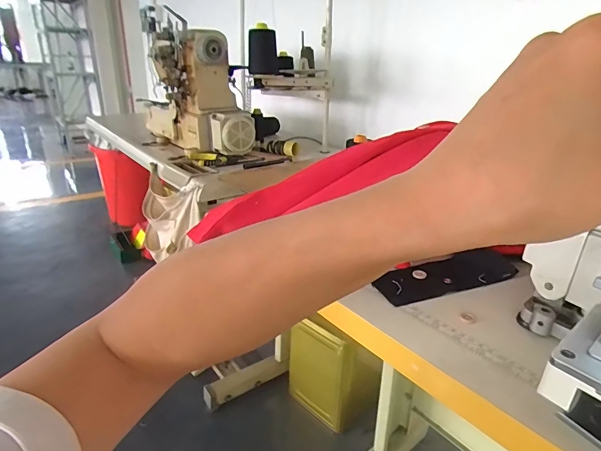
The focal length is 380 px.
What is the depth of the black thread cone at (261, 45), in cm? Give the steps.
Edge pixels: (263, 23), (263, 74)
True size ≈ 12.0 cm
Apparent size = 74 − 23 = 51 px
Depth = focal length × true size / apparent size = 380 × 12.0 / 51 = 89.4 cm
